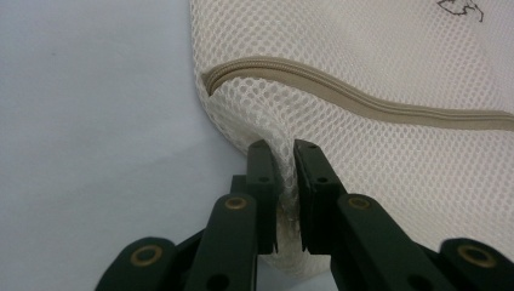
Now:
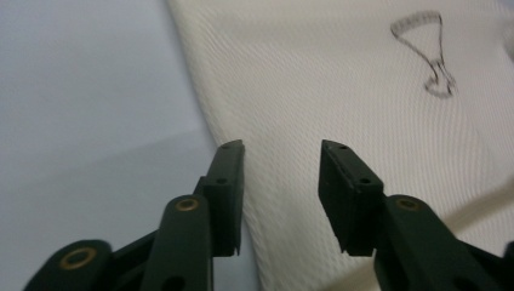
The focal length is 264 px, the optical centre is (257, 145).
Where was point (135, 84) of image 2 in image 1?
[144, 33]
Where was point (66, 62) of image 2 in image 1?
[66, 12]
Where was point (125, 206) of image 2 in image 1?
[147, 164]
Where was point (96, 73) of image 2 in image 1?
[101, 23]
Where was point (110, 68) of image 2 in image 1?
[116, 17]
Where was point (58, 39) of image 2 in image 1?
out of view
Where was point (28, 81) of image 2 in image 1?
[28, 34]
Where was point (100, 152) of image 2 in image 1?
[114, 107]
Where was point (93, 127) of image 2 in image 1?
[105, 82]
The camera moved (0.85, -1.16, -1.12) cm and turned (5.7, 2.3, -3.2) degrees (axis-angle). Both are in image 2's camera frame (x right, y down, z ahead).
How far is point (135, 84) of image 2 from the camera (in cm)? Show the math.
Same point in image 1: (144, 33)
Lens distortion: small
Corrected for the turn = (144, 33) rotated by (-5.7, -2.3, 3.2) degrees = (141, 55)
Parallax in y = 55 - 84 = -29 px
Pixels from centre = 55 - 145 = -90 px
Depth = (focal length * move down - pixels from centre * move ahead) / parallax = (264 * (-1.16) - (-90) * (-1.12)) / (-29) = (-306.24 - 100.8) / (-29) = -407.04 / (-29) = 14.0 cm
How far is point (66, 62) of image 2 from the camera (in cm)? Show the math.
Same point in image 1: (66, 12)
Lens distortion: small
Corrected for the turn = (66, 12) rotated by (-5.7, -2.3, 3.2) degrees = (66, 30)
Parallax in y = 30 - 62 = -32 px
Pixels from centre = 30 - 145 = -115 px
Depth = (focal length * move down - pixels from centre * move ahead) / parallax = (264 * (-1.16) - (-115) * (-1.12)) / (-32) = (-306.24 - 128.8) / (-32) = -435.04 / (-32) = 13.6 cm
